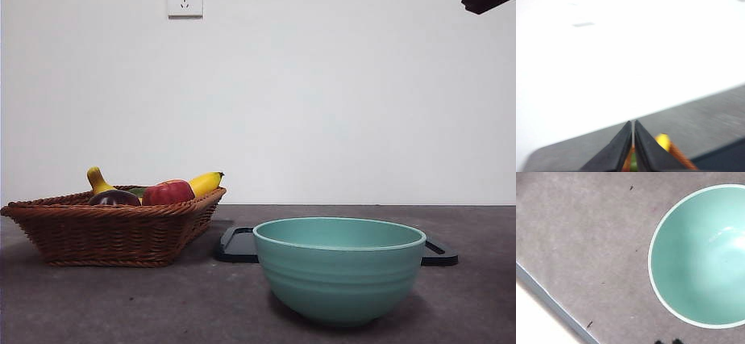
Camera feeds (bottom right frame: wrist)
Find the depth of the bowl at [725, 256]. -> 30.9 centimeters
Find the depth of the surface at [581, 288]. -> 38.2 centimeters
Find the depth of the surface at [532, 180]. -> 47.0 centimeters
Find the depth of the surface at [583, 267]. -> 39.0 centimeters
Find the depth of the surface at [582, 343]. -> 36.0 centimeters
